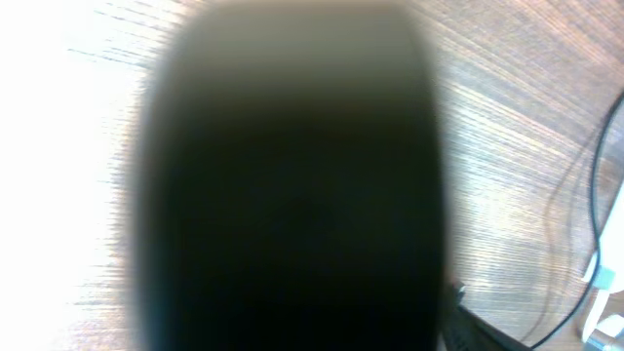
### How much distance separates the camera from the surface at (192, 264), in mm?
About 168 millimeters.

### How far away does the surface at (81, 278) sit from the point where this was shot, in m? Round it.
About 0.15 meters.

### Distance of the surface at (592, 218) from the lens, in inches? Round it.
About 12 inches.

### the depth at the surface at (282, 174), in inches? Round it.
About 7 inches.

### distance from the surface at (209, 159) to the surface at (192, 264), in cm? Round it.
About 6 centimeters.

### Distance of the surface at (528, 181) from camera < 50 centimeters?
Yes.

